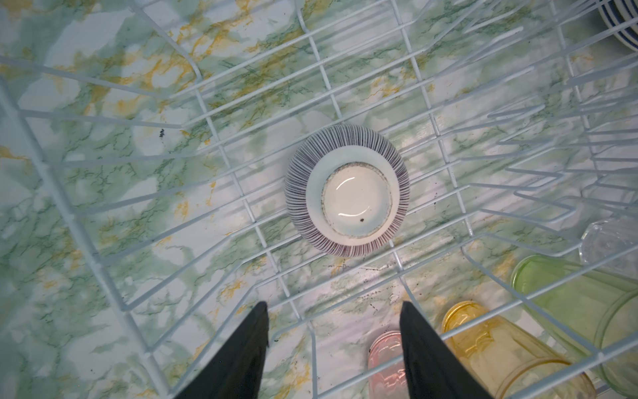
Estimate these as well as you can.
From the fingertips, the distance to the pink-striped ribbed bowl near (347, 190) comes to eight centimetres.
